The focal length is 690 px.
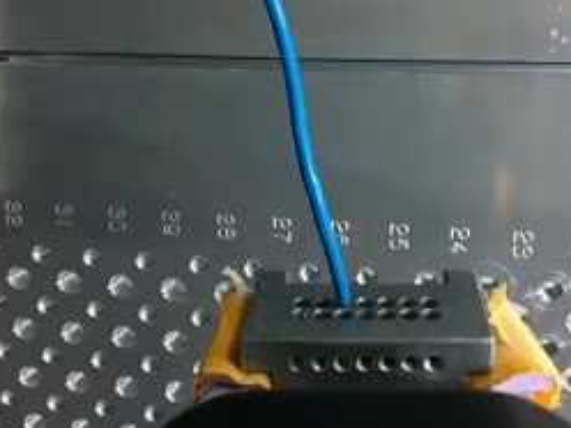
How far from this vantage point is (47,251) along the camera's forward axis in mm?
263

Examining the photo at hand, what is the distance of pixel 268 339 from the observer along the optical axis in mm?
117

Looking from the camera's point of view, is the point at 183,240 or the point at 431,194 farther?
the point at 183,240

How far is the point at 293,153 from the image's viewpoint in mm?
229

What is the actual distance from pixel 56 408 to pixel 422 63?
7.53 inches

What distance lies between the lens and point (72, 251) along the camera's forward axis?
0.260 meters

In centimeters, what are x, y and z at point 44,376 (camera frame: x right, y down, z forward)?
(-9.1, 6.2, 27.6)

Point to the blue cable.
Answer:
[295, 120]

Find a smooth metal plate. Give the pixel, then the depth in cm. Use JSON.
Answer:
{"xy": [553, 132], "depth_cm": 20.5}

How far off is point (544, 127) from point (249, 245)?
10.4 cm

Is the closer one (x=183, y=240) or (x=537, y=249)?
(x=537, y=249)

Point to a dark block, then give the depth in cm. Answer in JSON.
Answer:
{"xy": [369, 348], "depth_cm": 11.4}

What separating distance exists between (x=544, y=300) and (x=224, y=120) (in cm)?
12.0

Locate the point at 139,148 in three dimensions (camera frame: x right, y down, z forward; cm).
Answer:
(-5.0, -2.2, 24.3)

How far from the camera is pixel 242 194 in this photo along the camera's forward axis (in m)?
0.237

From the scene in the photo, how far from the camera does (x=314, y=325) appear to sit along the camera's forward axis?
12.0 cm

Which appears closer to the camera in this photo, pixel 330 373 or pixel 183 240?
pixel 330 373

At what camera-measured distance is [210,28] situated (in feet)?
0.742

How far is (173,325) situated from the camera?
0.256 metres

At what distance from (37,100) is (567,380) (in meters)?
0.203
